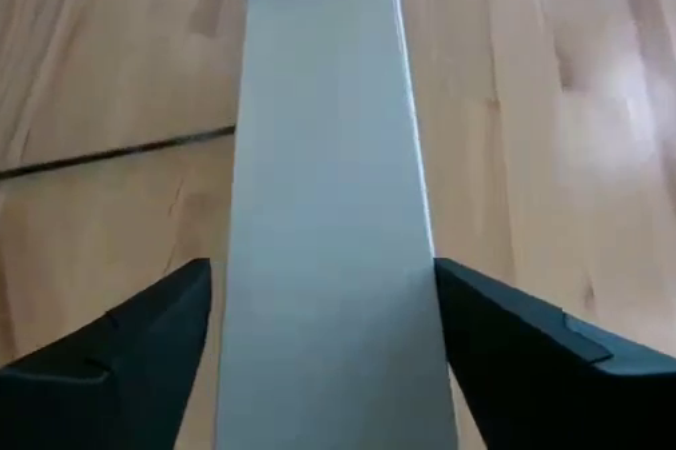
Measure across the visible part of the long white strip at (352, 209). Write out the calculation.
True span ≈ 4.7 cm
Opposite edges: (233, 209), (425, 209)
Apparent span = 425 - 233 = 192 px
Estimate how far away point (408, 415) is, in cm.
8.5
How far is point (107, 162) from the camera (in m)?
0.233
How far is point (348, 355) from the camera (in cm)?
9.1
